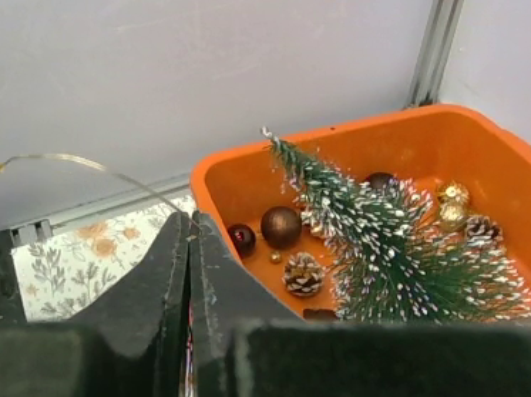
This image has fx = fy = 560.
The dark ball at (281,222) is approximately 4.5 centimetres in width.
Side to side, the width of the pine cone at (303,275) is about 4.2 centimetres.
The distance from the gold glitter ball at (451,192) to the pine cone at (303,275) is 23.3 centimetres.
